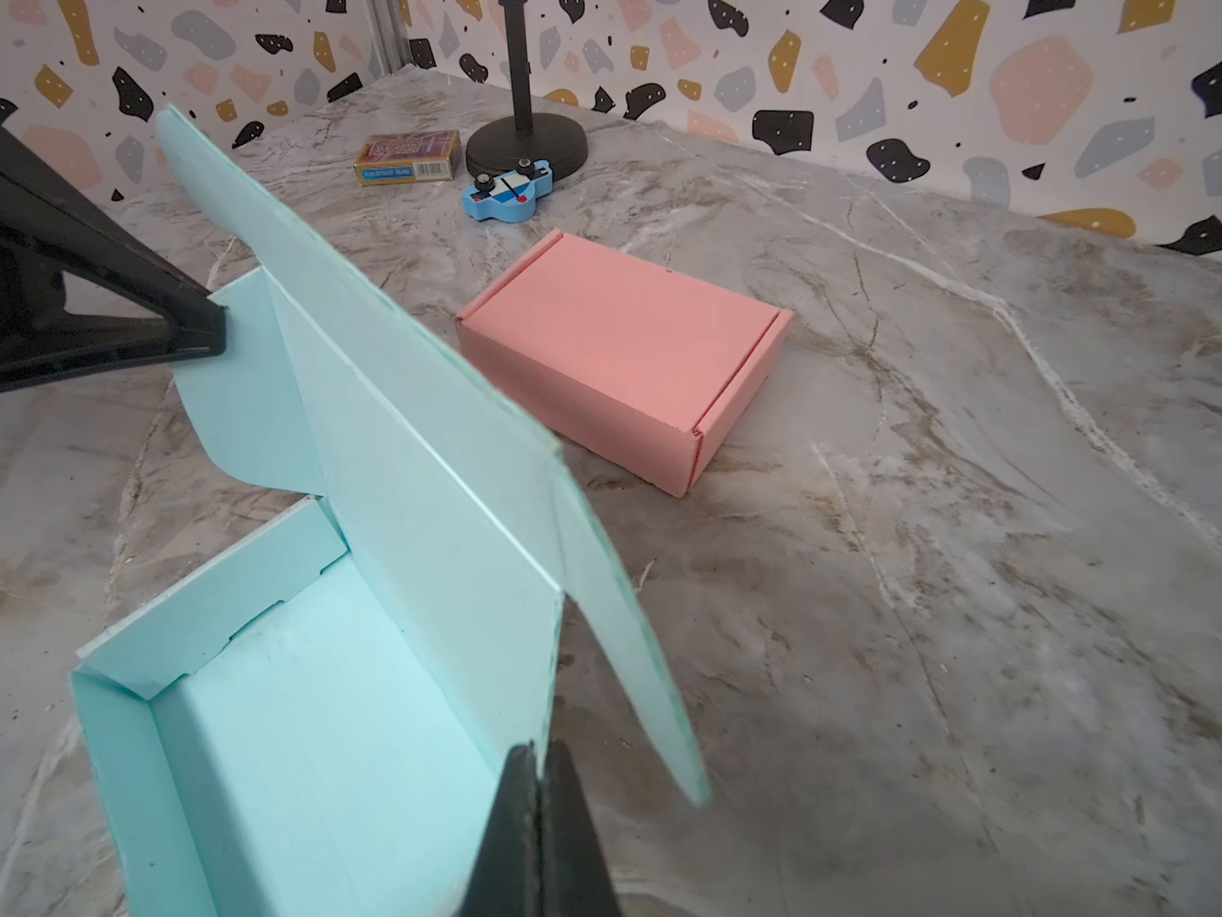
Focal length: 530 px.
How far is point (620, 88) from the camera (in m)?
0.56
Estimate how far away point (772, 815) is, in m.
0.19
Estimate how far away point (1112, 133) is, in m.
0.36
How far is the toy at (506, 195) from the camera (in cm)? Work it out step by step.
Actual size ≈ 7.8 cm
Endpoints: (465, 210), (552, 179)
Apparent size = √((552 − 465)² + (210 − 179)²) = 92 px
Distance from the camera = focal length × actual size / apparent size = 530 × 7.8 / 92 = 44.9 cm
